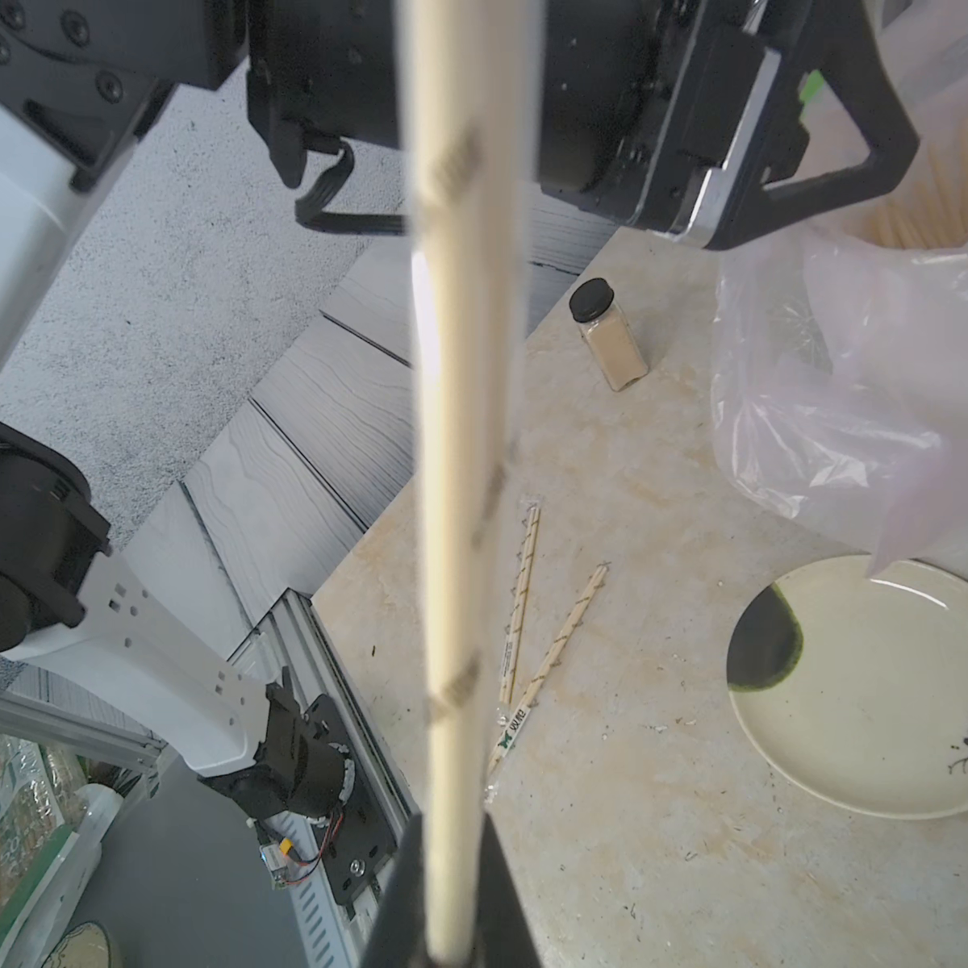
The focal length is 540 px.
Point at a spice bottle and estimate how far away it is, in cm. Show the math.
Position in the image: (599, 317)
Edge pixels: (583, 283), (630, 382)
Size in the image = √((630 − 583)² + (382 − 283)²) = 110 px
Physical size ≈ 10.8 cm
Distance from the camera = focal length × physical size ÷ size in the image = 540 × 10.8 ÷ 110 = 53.0 cm
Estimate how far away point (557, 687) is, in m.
0.451
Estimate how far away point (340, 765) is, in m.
0.508
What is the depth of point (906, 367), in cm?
20.3
